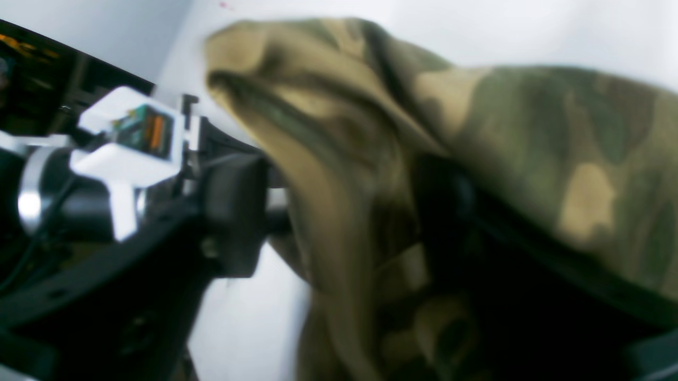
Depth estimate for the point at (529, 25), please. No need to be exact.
7 inches
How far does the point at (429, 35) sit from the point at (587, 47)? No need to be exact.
4 inches
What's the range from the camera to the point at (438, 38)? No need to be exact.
8 inches
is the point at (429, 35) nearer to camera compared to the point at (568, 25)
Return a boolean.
false
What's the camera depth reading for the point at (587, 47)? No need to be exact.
6 inches
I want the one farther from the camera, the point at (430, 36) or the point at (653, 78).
the point at (430, 36)
